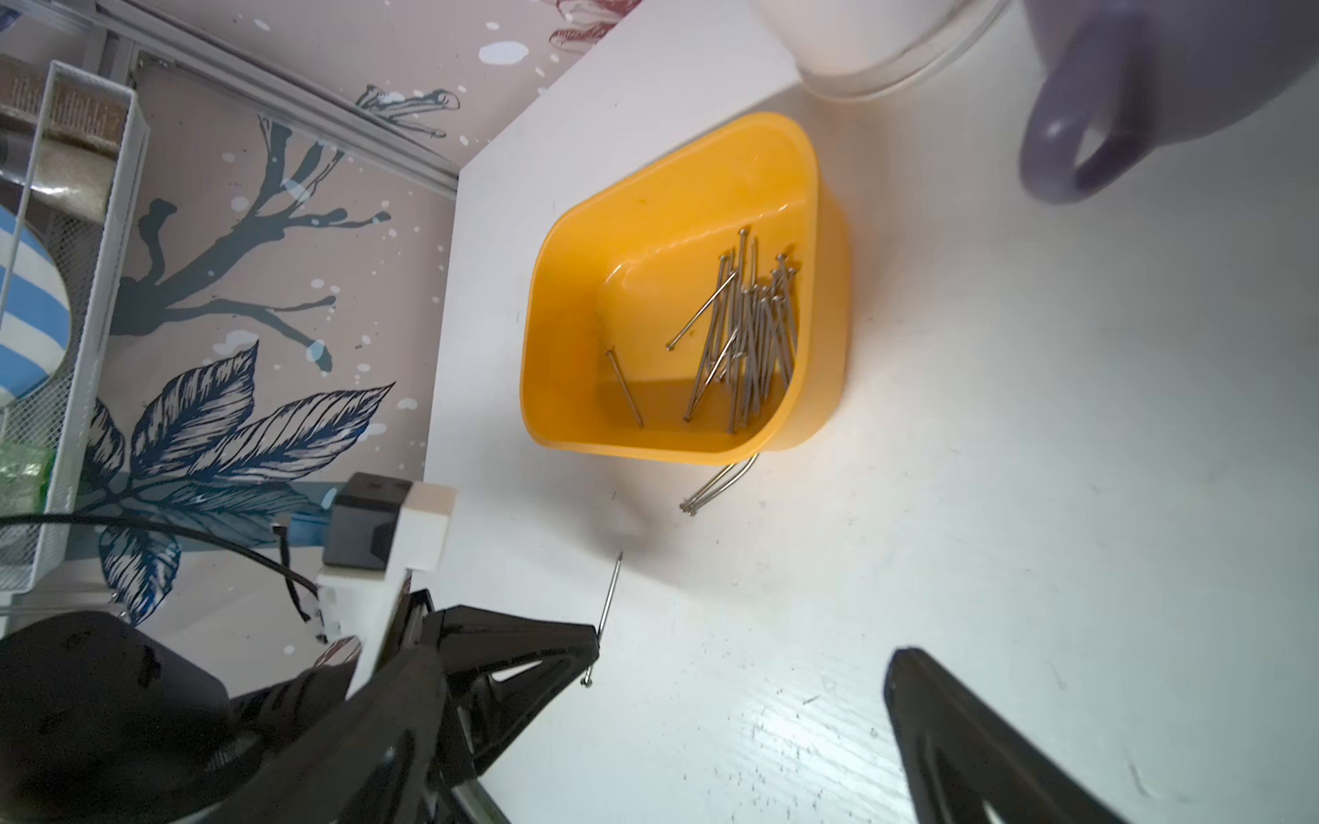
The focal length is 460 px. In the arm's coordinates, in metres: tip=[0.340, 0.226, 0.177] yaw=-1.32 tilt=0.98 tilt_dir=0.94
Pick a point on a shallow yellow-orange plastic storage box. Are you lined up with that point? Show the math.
Shallow yellow-orange plastic storage box: at (625, 276)
Where the gripper would land if lowered vertically: (913, 593)
Error right in the picture: about -0.193 m
Error up in the picture: about 0.214 m
Picture right, in the arm's axes = (cos(yaw), sin(yaw)) = (cos(-1.32), sin(-1.32)) = (0.248, -0.969)
Picture up, in the arm's axes = (-sin(yaw), cos(yaw)) = (0.969, 0.248)
Move = error right * picture right + error up * picture up = -0.193 * (0.248, -0.969) + 0.214 * (0.969, 0.248) = (0.160, 0.240) m
Goal = tip + move = (0.340, 0.226) + (0.160, 0.240) = (0.500, 0.466) m
Length of the move = sqrt(0.160^2 + 0.240^2) = 0.288 m
Lined up (within 0.02 m)? 0.288 >= 0.02, so no
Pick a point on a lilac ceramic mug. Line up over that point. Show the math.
Lilac ceramic mug: at (1161, 70)
Where the gripper would land if lowered vertically: (913, 593)
Error right in the picture: about 0.098 m
Error up in the picture: about 0.141 m
Picture right, in the arm's axes = (cos(yaw), sin(yaw)) = (cos(-1.32), sin(-1.32)) = (0.248, -0.969)
Picture up, in the arm's axes = (-sin(yaw), cos(yaw)) = (0.969, 0.248)
Move = error right * picture right + error up * picture up = 0.098 * (0.248, -0.969) + 0.141 * (0.969, 0.248) = (0.161, -0.060) m
Goal = tip + move = (0.340, 0.226) + (0.161, -0.060) = (0.501, 0.166) m
Length of the move = sqrt(0.161^2 + (-0.060)^2) = 0.172 m
Lined up before moving (within 0.02 m)? 0.172 >= 0.02, so no
